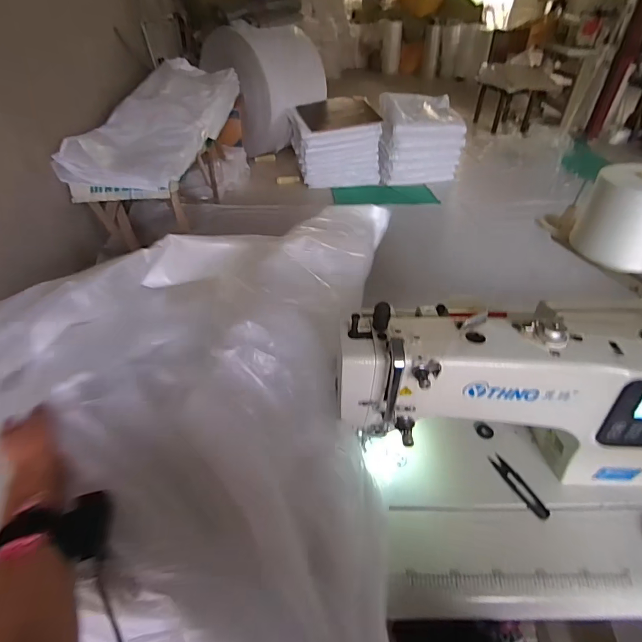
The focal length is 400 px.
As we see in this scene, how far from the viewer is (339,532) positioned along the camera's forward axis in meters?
0.430

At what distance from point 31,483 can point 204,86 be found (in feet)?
8.495

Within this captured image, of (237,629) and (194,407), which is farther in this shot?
(194,407)

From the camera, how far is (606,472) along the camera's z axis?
54.5 centimetres

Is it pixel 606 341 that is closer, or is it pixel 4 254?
pixel 606 341

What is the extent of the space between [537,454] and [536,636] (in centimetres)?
75.7

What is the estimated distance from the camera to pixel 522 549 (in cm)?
50.0

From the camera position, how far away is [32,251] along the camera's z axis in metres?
1.911

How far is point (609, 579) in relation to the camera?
47.9 centimetres

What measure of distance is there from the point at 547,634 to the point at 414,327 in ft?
3.427

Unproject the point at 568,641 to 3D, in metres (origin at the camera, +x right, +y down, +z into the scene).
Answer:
(0.589, 0.762, 0.962)

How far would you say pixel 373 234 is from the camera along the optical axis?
78.7 centimetres

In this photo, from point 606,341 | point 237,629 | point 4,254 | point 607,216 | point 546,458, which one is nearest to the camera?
point 237,629

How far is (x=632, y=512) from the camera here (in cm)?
52.9

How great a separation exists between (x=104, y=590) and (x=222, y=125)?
2.676 m

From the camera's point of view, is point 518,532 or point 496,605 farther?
point 518,532

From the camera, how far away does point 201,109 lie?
7.487 ft

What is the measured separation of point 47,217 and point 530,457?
7.547 feet

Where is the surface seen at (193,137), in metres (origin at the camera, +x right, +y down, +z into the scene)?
(-0.684, -0.985, 2.172)

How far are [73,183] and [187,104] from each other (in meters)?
0.770

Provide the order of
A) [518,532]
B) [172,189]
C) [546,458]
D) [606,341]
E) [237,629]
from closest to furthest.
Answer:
[237,629] → [606,341] → [518,532] → [546,458] → [172,189]

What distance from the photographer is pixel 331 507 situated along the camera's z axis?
1.453ft

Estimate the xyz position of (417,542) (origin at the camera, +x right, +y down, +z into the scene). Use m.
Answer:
(0.121, 0.278, 0.507)
